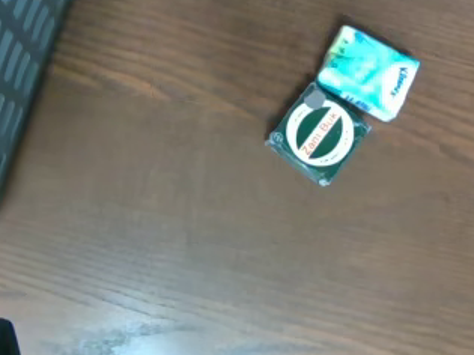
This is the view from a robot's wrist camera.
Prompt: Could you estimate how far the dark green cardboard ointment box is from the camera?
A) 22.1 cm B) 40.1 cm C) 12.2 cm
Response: B

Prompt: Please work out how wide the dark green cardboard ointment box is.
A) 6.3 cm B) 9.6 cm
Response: A

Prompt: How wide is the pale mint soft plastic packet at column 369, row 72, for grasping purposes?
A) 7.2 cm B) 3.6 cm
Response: A

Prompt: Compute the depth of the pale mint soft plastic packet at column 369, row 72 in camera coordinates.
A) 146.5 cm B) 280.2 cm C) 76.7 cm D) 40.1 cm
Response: D

